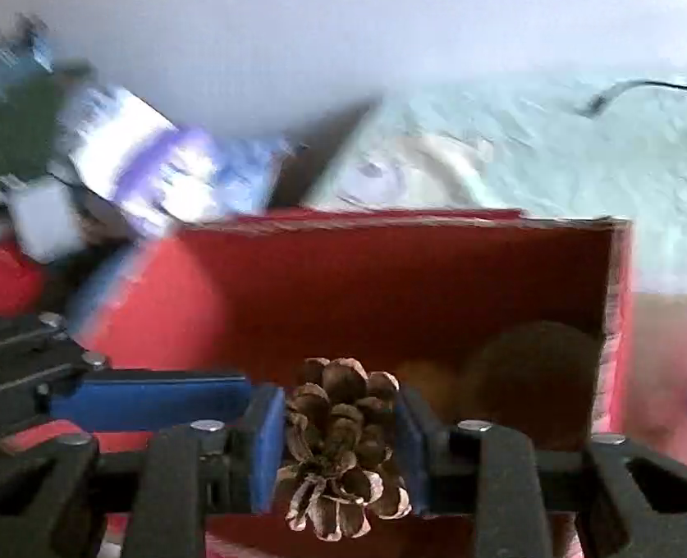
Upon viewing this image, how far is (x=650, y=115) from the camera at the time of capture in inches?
20.10

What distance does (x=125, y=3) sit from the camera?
0.768 m

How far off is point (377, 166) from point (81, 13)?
1.839ft

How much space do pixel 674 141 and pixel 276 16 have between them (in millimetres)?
481

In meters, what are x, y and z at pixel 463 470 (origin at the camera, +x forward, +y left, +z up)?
(0.098, -0.020, -0.032)

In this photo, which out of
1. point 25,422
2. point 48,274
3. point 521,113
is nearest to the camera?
point 25,422

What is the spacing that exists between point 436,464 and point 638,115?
52.7cm

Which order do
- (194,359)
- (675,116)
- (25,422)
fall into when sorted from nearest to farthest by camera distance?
(25,422) → (194,359) → (675,116)

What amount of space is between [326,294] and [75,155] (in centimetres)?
43.4

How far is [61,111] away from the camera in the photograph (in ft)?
2.253

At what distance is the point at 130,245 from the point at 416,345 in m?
0.416

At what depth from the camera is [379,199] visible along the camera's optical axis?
55.9 cm

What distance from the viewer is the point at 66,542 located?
0.217 feet

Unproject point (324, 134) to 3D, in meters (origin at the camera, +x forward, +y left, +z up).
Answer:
(0.810, 0.025, 0.195)

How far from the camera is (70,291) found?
2.213ft

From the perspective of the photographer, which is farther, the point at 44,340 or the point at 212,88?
the point at 212,88

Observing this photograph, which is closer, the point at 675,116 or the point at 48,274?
the point at 675,116

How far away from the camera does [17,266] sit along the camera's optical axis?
66.3 cm

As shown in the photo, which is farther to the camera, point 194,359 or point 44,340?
point 194,359

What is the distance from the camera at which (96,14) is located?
80.2 centimetres

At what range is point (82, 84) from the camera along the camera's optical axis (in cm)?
73.2

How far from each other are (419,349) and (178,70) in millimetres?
624

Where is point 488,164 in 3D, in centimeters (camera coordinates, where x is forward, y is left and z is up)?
(54.1, -13.2, 10.3)
